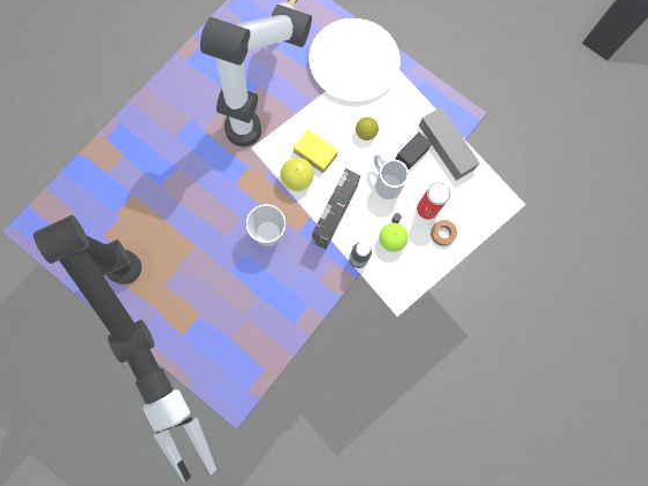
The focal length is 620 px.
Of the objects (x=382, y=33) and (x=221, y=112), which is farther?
(x=382, y=33)

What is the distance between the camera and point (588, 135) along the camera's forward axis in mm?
2225

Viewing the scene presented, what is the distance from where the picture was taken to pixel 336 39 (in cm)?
159.1

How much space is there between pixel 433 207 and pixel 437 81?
0.39m

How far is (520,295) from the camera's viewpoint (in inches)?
82.14

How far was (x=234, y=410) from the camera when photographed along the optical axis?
138.8 centimetres

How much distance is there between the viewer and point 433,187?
137.8cm

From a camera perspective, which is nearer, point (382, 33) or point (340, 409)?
point (382, 33)

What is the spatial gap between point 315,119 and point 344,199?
0.868 ft

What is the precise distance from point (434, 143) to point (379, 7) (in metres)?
1.01

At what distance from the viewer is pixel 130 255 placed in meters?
1.42

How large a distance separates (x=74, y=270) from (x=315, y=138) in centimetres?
67.8

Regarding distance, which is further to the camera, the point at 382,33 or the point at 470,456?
the point at 470,456

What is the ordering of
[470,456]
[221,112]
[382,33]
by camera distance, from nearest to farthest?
[221,112] < [382,33] < [470,456]

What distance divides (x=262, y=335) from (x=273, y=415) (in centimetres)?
64.1

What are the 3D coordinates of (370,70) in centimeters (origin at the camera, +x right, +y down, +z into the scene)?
(11.8, -44.1, 157.8)

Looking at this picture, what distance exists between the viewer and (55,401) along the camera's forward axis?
1961mm

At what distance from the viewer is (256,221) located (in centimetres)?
144.5

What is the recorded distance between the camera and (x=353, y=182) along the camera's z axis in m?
1.42

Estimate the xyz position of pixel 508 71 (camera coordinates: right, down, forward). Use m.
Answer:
(0.680, -0.631, 2.269)

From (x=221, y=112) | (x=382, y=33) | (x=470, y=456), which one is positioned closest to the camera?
(x=221, y=112)

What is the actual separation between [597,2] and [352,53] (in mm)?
1311

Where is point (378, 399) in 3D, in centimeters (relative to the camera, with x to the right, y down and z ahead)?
(17.4, 50.1, 199.6)
